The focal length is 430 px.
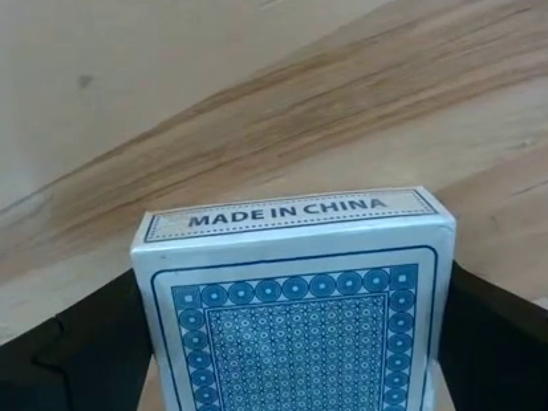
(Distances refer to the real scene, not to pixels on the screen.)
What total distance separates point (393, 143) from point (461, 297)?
34 millimetres

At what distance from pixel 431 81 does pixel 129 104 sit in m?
0.06

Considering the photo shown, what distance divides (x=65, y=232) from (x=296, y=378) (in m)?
0.06

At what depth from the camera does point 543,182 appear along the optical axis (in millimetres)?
98

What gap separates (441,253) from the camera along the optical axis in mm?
85

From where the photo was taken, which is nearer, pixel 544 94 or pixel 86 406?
pixel 86 406

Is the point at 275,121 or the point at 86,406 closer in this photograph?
the point at 86,406

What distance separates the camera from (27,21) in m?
0.08

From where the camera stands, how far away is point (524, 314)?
77 mm

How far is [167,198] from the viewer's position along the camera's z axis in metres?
0.10

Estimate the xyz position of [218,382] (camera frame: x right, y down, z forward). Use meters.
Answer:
(-0.012, 0.039, 0.094)

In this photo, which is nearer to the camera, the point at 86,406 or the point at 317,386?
the point at 86,406

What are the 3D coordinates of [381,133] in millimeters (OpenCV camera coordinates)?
(22, -15, 91)

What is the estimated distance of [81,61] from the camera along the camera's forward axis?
8.2cm

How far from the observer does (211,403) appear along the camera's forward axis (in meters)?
0.10

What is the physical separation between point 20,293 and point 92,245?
2.6 centimetres

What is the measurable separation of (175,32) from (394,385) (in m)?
0.09

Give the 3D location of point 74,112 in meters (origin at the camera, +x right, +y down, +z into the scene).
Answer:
(-0.041, -0.019, 0.086)

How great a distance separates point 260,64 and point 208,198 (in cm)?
3.1

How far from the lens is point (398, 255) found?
3.30 inches

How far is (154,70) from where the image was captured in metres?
0.08
